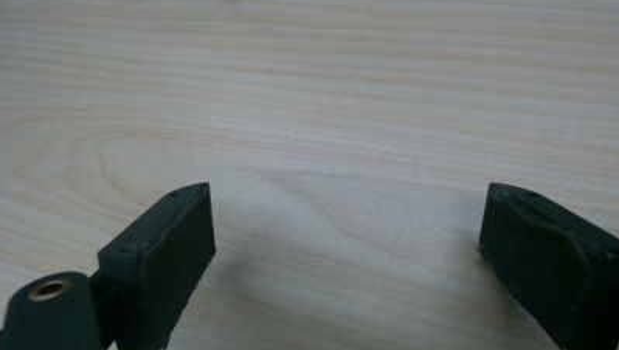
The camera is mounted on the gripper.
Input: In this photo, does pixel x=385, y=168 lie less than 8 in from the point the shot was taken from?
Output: Yes.
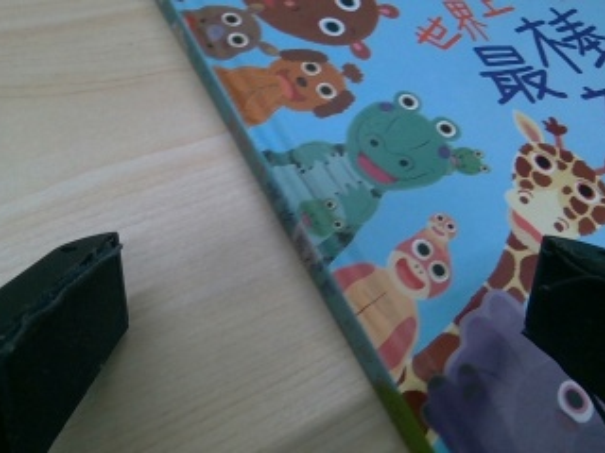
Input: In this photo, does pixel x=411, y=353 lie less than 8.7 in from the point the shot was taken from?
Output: Yes.
